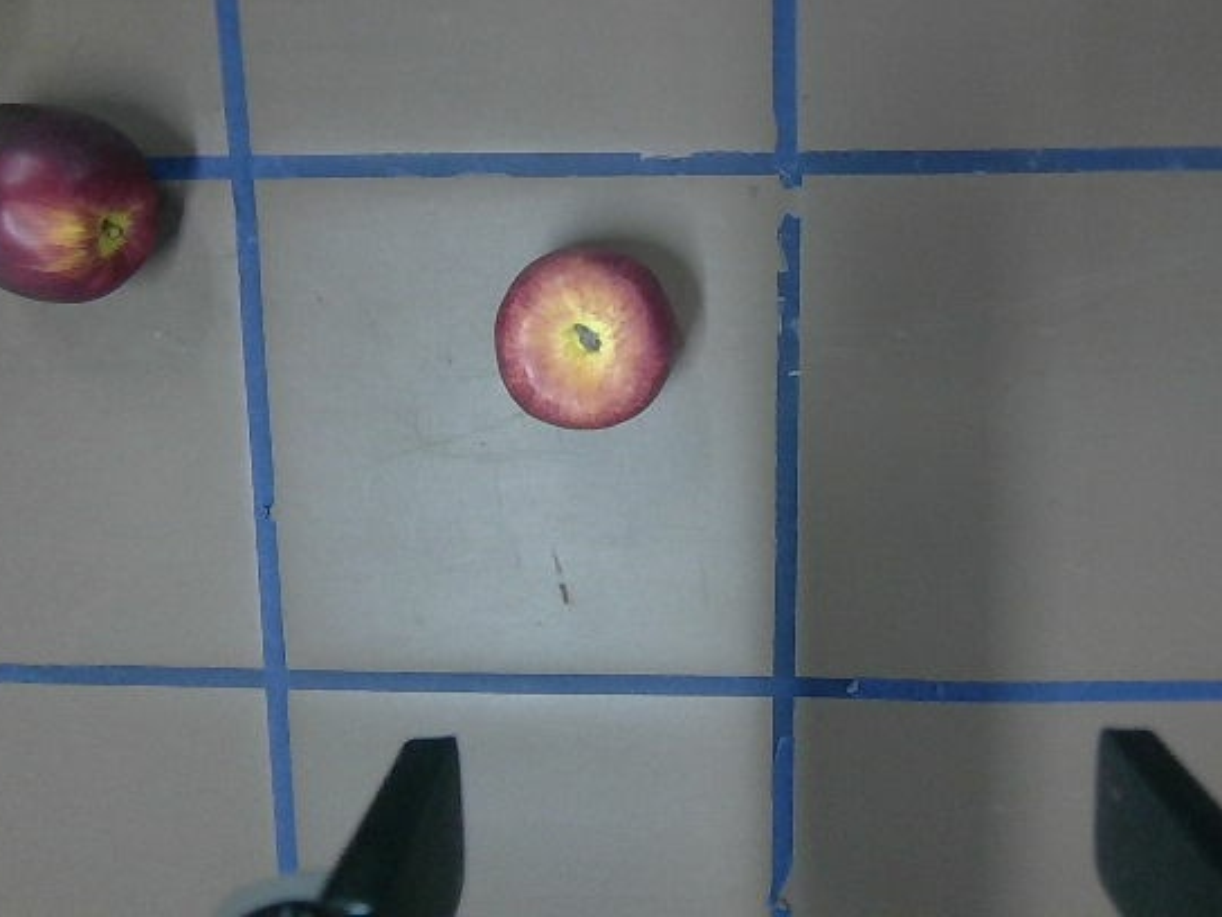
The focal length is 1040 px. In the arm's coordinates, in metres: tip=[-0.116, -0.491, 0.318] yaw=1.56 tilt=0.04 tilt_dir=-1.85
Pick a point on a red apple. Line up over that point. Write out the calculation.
Red apple: pixel (64, 203)
Spot straight below the gripper: (744, 439)
Error right in the picture ≈ -0.277 m
Error up in the picture ≈ 0.108 m
Picture right, in the arm's axes = (cos(yaw), sin(yaw)) = (cos(1.56), sin(1.56)) = (0.011, 1.000)
Picture up, in the arm's axes = (-sin(yaw), cos(yaw)) = (-1.000, 0.011)
Move = error right × picture right + error up × picture up = -0.277 × (0.011, 1.000) + 0.108 × (-1.000, 0.011) = (-0.111, -0.276) m
New position = tip + move = (-0.116, -0.491) + (-0.111, -0.276) = (-0.227, -0.767) m
Distance to move = √((-0.111)² + (-0.276)²) = 0.297 m
Lined up before the move (within 0.02 m)? 0.297 ≥ 0.02, so no
